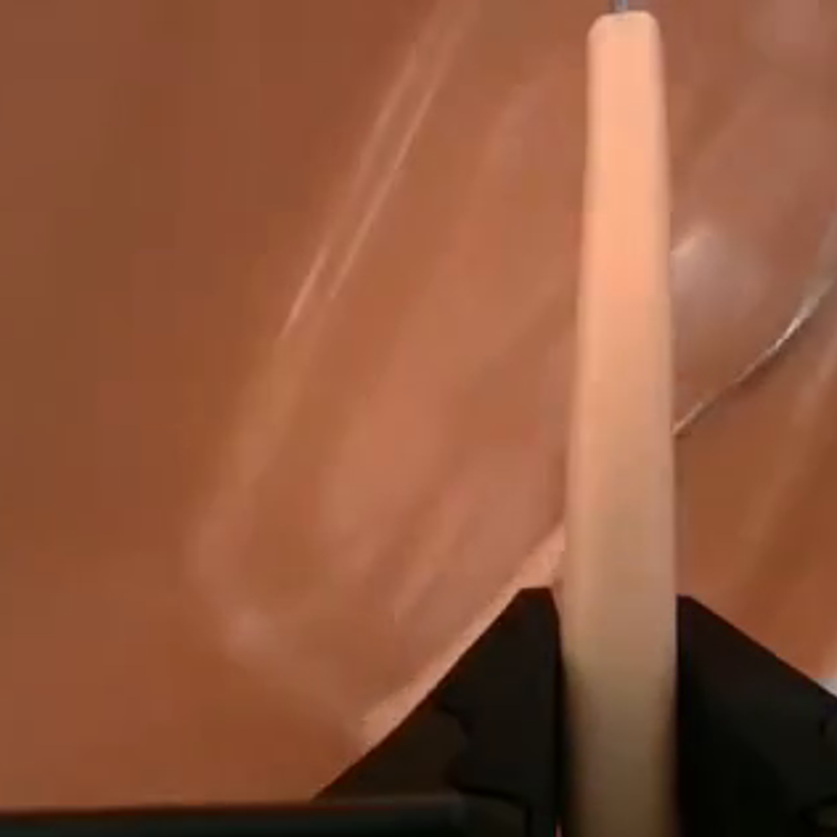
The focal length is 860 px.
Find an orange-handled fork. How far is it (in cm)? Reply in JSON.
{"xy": [621, 316], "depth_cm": 11.2}
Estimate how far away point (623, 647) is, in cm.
9.6
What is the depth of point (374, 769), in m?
0.064
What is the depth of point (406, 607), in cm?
26.2
